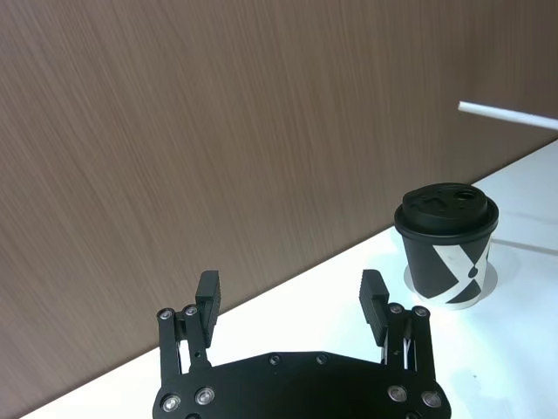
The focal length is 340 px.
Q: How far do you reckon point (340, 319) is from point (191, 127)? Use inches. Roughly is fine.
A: 10
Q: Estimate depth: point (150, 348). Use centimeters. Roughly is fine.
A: 40
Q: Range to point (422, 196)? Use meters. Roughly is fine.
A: 0.33
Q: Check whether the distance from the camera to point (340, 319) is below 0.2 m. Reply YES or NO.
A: NO.
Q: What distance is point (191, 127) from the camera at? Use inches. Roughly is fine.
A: 14
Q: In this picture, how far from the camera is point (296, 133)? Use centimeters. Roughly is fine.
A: 40
